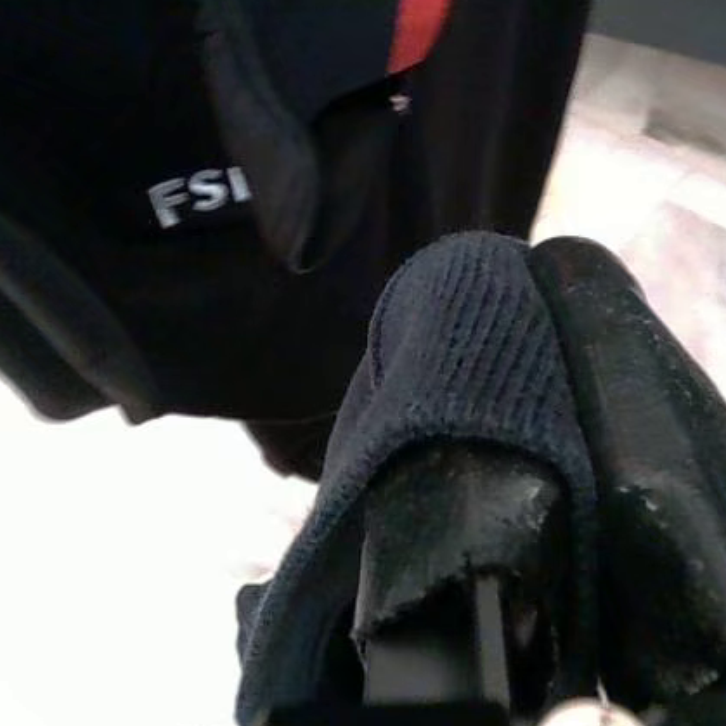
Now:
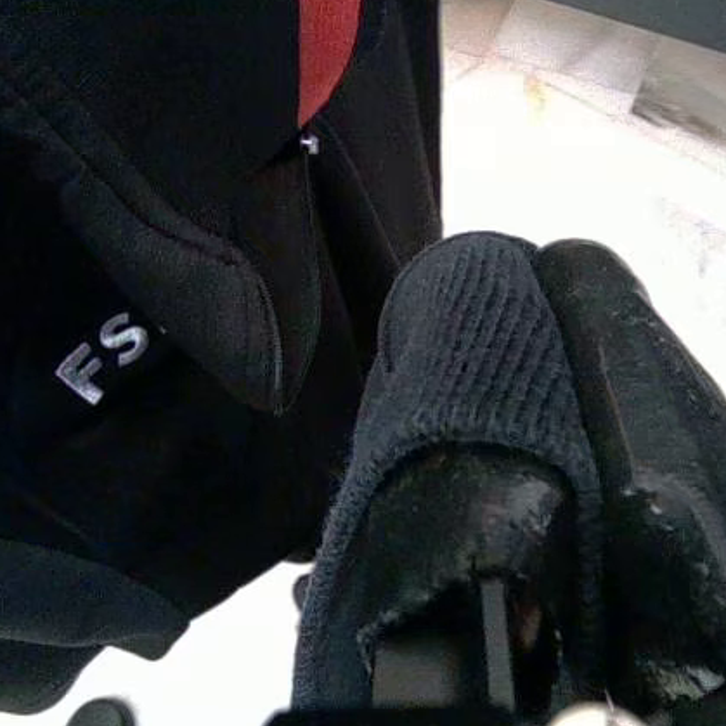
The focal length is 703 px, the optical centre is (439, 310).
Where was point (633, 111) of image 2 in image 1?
[645, 132]
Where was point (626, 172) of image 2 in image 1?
[643, 184]
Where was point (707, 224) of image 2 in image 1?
[722, 228]
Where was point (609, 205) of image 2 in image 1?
[629, 214]
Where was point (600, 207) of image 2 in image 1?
[621, 215]
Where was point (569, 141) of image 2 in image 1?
[588, 158]
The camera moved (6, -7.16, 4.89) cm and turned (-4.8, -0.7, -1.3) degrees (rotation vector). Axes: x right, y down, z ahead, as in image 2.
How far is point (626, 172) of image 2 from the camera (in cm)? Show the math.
Match in image 1: (643, 184)
Lens distortion: small
Corrected for the turn = (643, 184) rotated by (4.8, 0.7, 1.3) degrees = (660, 126)
Disparity in y = 126 - 172 = -46 px
Pixels from centre = 126 - 310 = -184 px
Depth = (focal length * move down - pixels from centre * move ahead) / disparity = (703 * (-7.16) - (-184) * 4.89) / (-46) = (-5033.48 - (-899.76)) / (-46) = -4133.72 / (-46) = 89.9 cm
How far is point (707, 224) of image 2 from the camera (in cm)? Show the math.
Match in image 1: (722, 228)
Lens distortion: small
Corrected for the turn = (722, 228) rotated by (4.8, 0.7, 1.3) degrees = (738, 174)
Disparity in y = 174 - 224 = -50 px
Pixels from centre = 174 - 310 = -136 px
Depth = (focal length * move down - pixels from centre * move ahead) / disparity = (703 * (-7.16) - (-136) * 4.89) / (-50) = (-5033.48 - (-665.04)) / (-50) = -4368.44 / (-50) = 87.4 cm
